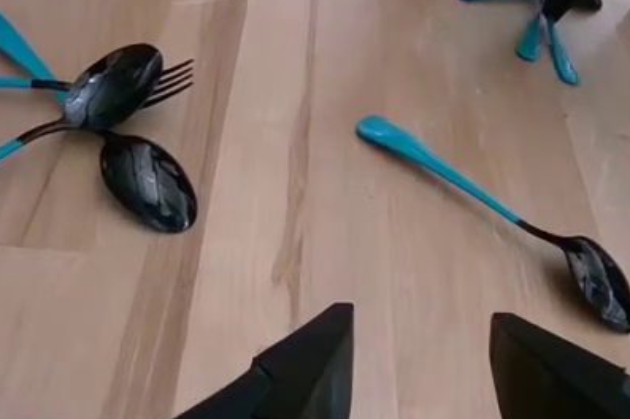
To withdraw sideways from the light-blue handle at (376, 130), should the gripper move to the left or to the right?
Right
Toward the light-blue handle at (376, 130): must the spoon at (602, 283) shift left or right in the frame?
Left
To put the spoon at (602, 283) at the light-blue handle at (376, 130), which way in the frame must it move? Answer with up or down.
Up
